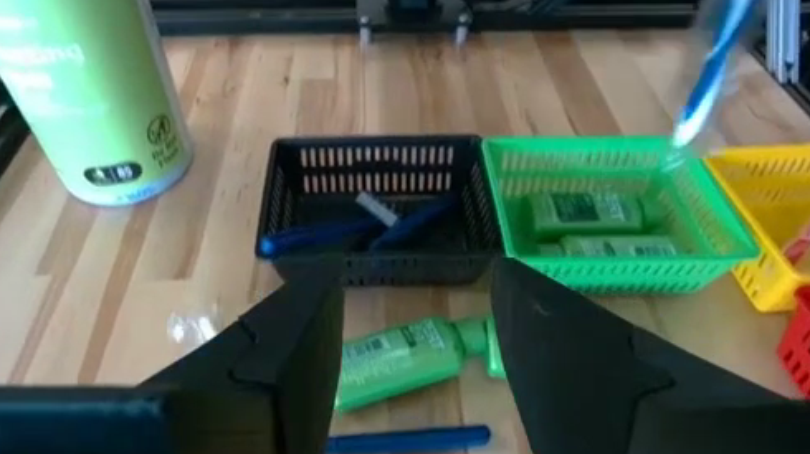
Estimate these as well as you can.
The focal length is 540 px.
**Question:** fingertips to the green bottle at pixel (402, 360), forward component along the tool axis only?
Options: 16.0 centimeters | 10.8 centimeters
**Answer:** 16.0 centimeters

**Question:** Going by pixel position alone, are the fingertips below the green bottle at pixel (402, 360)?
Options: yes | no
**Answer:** no

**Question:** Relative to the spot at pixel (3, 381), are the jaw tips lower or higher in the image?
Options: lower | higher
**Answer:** higher

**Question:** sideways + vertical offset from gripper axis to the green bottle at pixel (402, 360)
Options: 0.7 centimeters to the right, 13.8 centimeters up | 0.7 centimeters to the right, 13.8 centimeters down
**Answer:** 0.7 centimeters to the right, 13.8 centimeters down

